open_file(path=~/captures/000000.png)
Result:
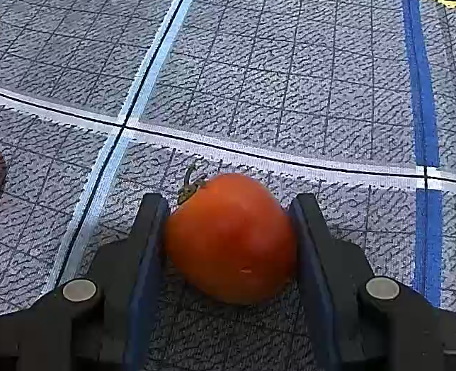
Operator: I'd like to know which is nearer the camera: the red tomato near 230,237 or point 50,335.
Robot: Point 50,335
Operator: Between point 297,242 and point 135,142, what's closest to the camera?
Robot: Point 297,242
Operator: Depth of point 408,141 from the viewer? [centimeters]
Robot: ~14 centimetres
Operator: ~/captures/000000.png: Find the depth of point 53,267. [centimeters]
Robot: ~12 centimetres
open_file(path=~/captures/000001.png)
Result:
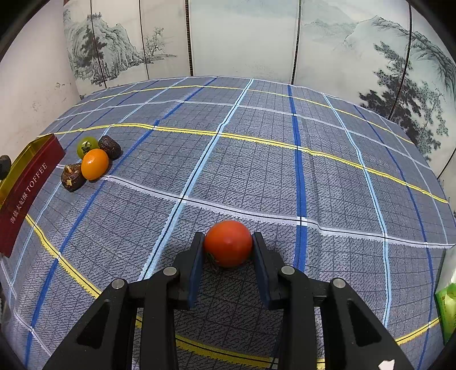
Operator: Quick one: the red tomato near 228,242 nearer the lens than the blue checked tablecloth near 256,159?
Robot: Yes
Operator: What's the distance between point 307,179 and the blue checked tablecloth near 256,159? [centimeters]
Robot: ~6 centimetres
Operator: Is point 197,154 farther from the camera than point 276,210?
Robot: Yes
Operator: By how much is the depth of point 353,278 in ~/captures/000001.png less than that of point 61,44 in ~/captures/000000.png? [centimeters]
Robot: 7 centimetres
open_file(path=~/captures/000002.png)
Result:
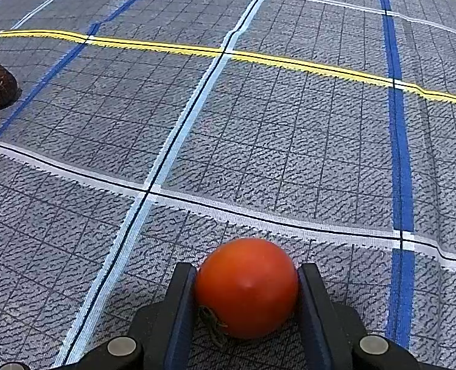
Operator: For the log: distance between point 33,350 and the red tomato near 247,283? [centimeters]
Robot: ~8 centimetres
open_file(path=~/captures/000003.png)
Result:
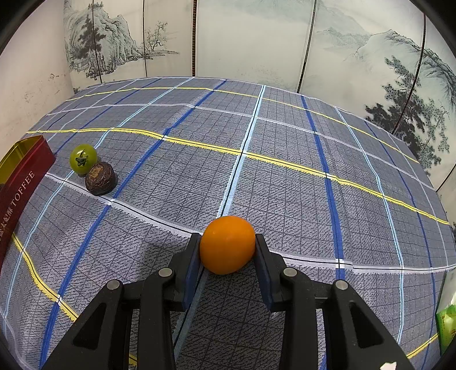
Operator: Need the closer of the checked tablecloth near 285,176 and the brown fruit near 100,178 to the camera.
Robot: The brown fruit
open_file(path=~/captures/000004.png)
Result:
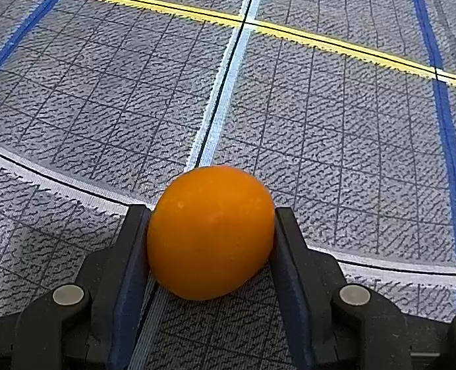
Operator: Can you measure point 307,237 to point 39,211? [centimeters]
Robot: ~9 centimetres
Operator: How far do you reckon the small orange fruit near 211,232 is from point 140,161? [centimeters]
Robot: ~5 centimetres
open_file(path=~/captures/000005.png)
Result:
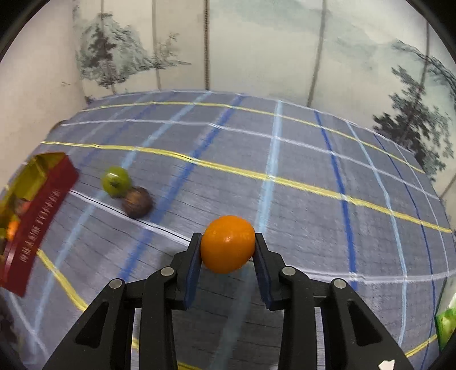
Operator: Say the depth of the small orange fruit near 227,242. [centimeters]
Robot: ~10 centimetres
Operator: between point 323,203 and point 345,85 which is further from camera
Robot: Point 345,85
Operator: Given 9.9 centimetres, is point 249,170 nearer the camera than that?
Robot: No
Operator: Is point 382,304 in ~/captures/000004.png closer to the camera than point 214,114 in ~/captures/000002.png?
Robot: Yes
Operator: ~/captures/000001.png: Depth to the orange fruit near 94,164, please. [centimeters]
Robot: ~16 centimetres
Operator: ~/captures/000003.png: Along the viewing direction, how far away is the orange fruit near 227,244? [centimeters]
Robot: ~10 centimetres
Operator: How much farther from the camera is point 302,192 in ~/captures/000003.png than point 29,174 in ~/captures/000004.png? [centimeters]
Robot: 3 centimetres
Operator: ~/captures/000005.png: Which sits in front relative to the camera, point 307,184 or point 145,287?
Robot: Point 145,287
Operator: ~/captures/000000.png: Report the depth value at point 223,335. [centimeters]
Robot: ~12 centimetres
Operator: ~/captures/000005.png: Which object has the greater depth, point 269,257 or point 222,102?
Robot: Point 222,102
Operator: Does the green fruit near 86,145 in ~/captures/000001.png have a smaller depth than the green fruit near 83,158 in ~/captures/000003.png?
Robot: No
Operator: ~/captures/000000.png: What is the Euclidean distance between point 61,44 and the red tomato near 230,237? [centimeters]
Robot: ~12 centimetres
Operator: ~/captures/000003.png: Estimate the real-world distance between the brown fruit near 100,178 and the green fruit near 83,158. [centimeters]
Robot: ~5 centimetres
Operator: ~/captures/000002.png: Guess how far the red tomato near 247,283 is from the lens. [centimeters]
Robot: ~10 centimetres
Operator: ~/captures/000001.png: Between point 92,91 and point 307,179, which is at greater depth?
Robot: Point 92,91
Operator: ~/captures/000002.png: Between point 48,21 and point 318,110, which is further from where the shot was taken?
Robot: Point 48,21
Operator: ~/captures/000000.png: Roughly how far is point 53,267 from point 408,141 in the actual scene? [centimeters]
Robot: ~12 centimetres
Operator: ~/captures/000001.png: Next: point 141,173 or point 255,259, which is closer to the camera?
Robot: Point 255,259
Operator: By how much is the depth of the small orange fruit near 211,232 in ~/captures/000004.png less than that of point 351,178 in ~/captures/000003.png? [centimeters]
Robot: 9 centimetres
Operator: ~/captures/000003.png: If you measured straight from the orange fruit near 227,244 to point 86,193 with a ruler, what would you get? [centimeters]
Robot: ~16 centimetres
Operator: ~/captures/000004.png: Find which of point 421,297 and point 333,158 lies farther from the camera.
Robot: Point 333,158
